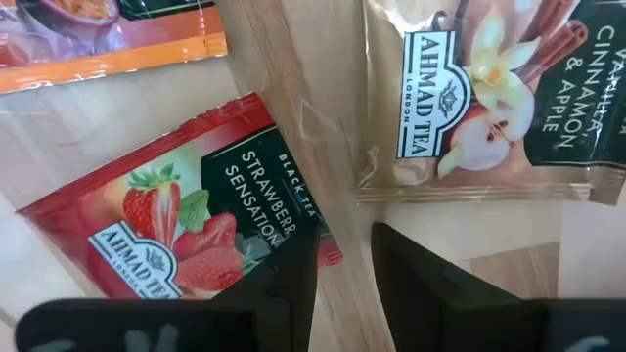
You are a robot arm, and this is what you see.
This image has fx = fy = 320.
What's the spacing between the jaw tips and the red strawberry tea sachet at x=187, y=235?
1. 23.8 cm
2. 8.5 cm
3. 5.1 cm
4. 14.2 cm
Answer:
3.
